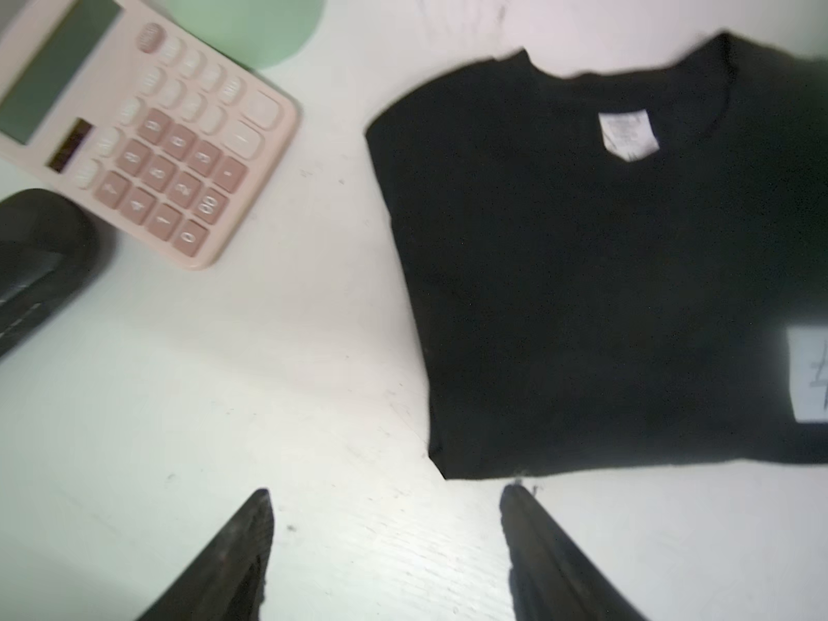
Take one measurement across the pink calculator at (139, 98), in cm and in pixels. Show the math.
True span ≈ 11.7 cm
Edge pixels: (76, 202), (182, 30)
Apparent span = sqrt((182 - 76)^2 + (202 - 30)^2) = 202 px
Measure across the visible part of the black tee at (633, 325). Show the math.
True span ≈ 22.7 cm
Edge pixels: (612, 75), (646, 464)
Apparent span = sqrt((646 - 612)^2 + (464 - 75)^2) = 390 px
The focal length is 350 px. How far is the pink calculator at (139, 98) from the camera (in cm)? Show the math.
Depth = focal length * true span / apparent span = 350 * 11.7 / 202 = 20.3 cm
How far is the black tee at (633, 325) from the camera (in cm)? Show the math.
Depth = focal length * true span / apparent span = 350 * 22.7 / 390 = 20.4 cm
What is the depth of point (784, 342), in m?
0.206
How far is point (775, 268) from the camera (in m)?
0.209
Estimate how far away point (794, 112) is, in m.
0.219
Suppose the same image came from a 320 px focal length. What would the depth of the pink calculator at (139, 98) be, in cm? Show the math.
Depth = focal length * true span / apparent span = 320 * 11.7 / 202 = 18.5 cm
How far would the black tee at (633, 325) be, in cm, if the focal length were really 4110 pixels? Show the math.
Depth = focal length * true span / apparent span = 4110 * 22.7 / 390 = 239.2 cm
